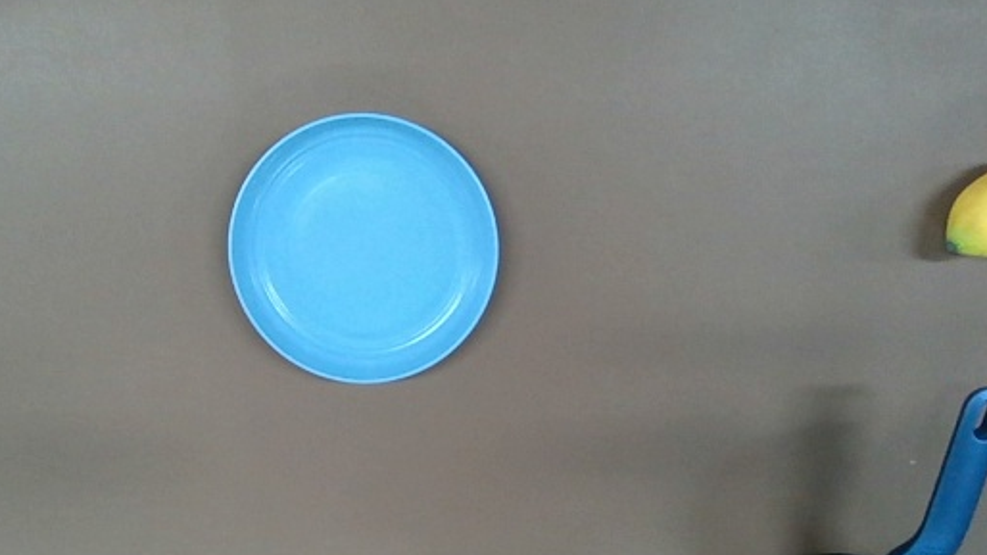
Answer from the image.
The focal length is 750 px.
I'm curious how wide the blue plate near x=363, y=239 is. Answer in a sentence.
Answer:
The true width of the blue plate near x=363, y=239 is 19.8 cm.
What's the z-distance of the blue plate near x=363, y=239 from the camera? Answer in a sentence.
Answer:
The blue plate near x=363, y=239 sits 55.9 cm from the camera.
